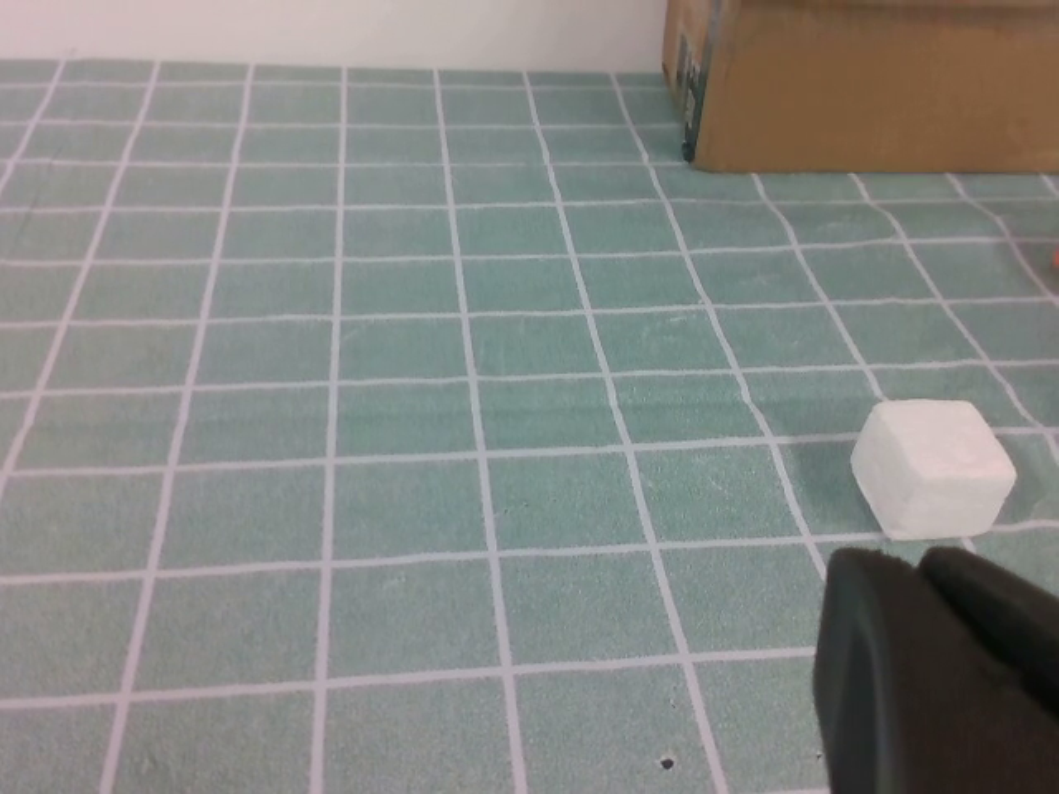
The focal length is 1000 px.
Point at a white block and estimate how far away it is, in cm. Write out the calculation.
Position in the image: (930, 468)
Edge pixels: (934, 401), (934, 538)
Size in pixels = 538 − 401 = 137 px
Real size ≈ 4.2 cm
Distance = focal length × real size / size in pixels = 1000 × 4.2 / 137 = 30.7 cm
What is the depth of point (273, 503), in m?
0.30
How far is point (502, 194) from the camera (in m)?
0.45
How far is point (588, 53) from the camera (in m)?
0.54
